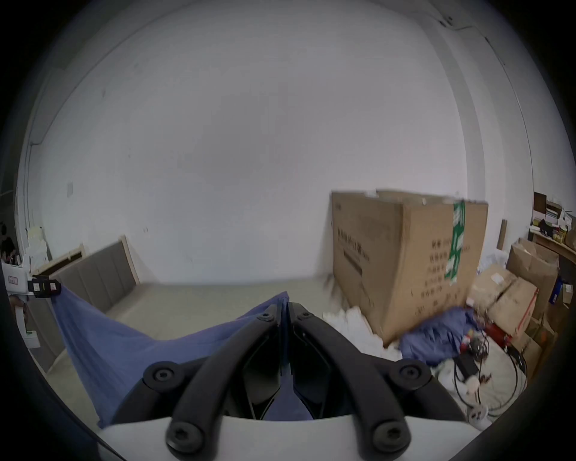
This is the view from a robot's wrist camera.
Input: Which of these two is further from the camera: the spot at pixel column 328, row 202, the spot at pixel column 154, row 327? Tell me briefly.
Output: The spot at pixel column 328, row 202 sits farther back.
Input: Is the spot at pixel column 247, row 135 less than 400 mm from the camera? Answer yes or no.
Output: No
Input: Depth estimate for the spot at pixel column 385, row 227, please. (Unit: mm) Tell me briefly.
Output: 413 mm.
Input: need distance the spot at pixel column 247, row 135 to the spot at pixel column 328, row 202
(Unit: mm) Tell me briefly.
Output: Roughly 596 mm in a straight line.
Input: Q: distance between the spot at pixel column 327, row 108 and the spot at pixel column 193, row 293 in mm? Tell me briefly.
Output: ~1354 mm
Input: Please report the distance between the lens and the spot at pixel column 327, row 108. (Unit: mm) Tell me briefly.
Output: I'd estimate 808 mm.
